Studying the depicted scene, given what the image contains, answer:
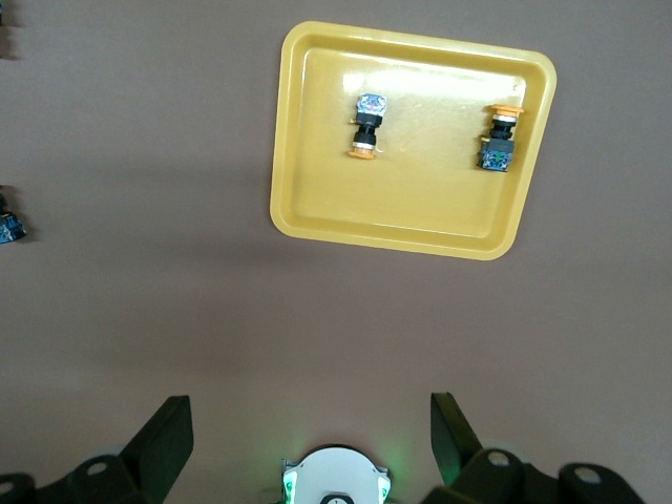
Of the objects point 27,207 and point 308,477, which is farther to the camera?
point 308,477

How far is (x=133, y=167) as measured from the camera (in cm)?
55.2

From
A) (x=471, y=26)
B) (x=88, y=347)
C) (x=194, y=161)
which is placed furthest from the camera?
(x=88, y=347)

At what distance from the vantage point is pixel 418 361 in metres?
0.636

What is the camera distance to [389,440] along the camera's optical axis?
26.92 inches

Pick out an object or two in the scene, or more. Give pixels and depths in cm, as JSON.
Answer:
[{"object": "tray", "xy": [315, 210], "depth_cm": 56.8}]

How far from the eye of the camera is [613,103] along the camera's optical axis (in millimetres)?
515

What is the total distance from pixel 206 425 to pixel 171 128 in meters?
0.480

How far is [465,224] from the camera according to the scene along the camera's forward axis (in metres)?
0.571

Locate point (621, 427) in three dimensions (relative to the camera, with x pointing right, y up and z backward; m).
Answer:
(0.470, -0.290, -0.669)

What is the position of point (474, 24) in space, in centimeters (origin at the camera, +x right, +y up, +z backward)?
(16.5, 27.9, -49.1)

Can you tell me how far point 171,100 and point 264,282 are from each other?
27.6 cm

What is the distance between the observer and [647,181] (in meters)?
0.544

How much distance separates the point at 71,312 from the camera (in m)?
0.622

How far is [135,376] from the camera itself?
65.5 cm

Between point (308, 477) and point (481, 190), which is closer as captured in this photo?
point (481, 190)

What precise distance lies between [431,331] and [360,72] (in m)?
0.380

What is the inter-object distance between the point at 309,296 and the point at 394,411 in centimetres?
24.4
